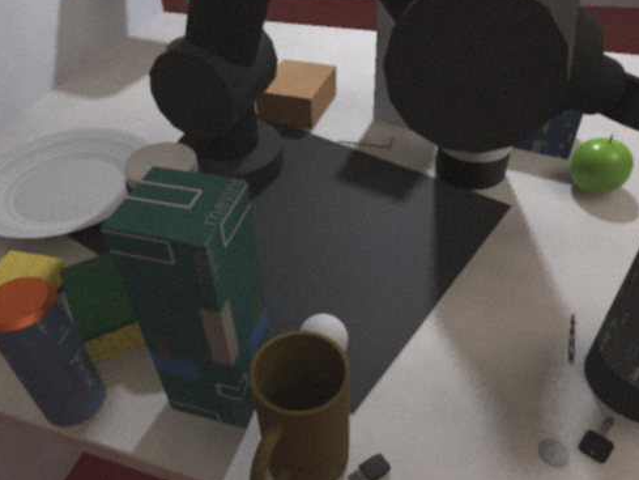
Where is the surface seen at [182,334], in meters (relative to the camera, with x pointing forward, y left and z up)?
(0.391, 0.097, -0.066)

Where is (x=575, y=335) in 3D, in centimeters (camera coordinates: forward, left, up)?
(52.3, -23.8, -8.9)

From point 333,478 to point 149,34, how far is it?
0.95 meters

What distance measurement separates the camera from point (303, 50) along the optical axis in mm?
1013

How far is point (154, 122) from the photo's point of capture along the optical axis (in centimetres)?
84.1

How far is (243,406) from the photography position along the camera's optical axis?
441mm

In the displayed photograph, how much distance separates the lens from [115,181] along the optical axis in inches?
28.32

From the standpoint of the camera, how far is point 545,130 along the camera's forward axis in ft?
2.37

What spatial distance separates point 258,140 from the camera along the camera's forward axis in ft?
2.35

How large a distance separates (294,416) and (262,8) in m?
0.42

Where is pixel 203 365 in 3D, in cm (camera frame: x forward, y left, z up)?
(41.1, 8.6, -9.3)

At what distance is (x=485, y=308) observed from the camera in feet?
1.81

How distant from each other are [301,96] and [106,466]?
89.2cm

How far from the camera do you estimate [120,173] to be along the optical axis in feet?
2.40

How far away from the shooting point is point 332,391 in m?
0.42

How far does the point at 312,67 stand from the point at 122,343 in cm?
51.8

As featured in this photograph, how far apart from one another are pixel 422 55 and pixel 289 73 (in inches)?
20.67
